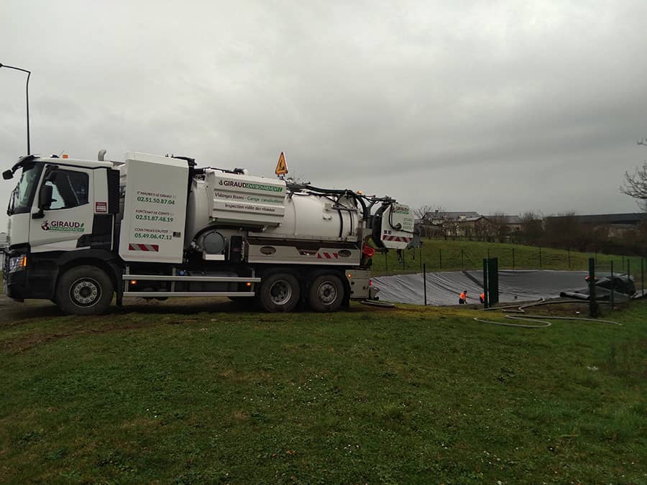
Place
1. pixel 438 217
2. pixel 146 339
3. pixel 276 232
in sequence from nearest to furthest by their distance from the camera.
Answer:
1. pixel 146 339
2. pixel 276 232
3. pixel 438 217

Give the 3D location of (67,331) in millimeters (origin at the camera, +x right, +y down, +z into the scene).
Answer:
(-4359, 1516, 7633)

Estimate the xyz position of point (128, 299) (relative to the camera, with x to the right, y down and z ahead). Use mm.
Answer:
(-5617, 1655, 12914)

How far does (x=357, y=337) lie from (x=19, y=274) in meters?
6.74

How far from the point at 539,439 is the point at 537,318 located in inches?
346

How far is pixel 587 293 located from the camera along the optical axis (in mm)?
18188

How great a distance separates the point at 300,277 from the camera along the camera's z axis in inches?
450

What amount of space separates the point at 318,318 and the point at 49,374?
231 inches

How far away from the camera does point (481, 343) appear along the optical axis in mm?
7988

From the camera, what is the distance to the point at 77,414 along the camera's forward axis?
4.18 m

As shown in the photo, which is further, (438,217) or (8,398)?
(438,217)

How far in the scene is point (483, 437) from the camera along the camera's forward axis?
13.4ft

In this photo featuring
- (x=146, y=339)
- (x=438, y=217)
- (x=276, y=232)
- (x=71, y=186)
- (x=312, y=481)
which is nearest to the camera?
(x=312, y=481)

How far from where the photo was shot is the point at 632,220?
78500 millimetres

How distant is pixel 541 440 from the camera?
4129 millimetres

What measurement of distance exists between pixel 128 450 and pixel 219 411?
0.96 m

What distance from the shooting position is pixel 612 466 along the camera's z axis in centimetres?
369

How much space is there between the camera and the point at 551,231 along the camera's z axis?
188ft

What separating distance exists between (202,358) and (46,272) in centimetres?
500

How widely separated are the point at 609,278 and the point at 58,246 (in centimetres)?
1867

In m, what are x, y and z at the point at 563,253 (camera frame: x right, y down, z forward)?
(24.59, 1.18, 46.03)

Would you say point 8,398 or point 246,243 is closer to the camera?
point 8,398

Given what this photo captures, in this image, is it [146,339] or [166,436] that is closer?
[166,436]
